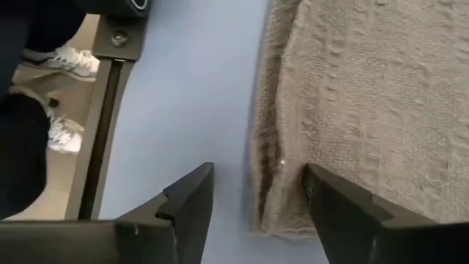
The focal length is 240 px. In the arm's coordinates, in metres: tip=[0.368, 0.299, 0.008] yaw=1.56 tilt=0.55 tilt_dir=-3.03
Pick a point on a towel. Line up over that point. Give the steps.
Towel: pixel (366, 103)
Where the gripper would land: (257, 173)
Error right in the picture ≈ 0.058 m
Error up in the picture ≈ 0.036 m
Picture right, in the arm's axes = (cos(yaw), sin(yaw)) = (cos(1.56), sin(1.56)) = (0.011, 1.000)
Picture up, in the arm's axes = (-sin(yaw), cos(yaw)) = (-1.000, 0.011)
Move = error right * picture right + error up * picture up = 0.058 * (0.011, 1.000) + 0.036 * (-1.000, 0.011) = (-0.035, 0.058) m
Target = tip + move = (0.368, 0.299) + (-0.035, 0.058) = (0.333, 0.357) m
Length of the move = sqrt((-0.035)^2 + 0.058^2) = 0.068 m
Lined up before the move (within 0.02 m)? 0.068 >= 0.02, so no
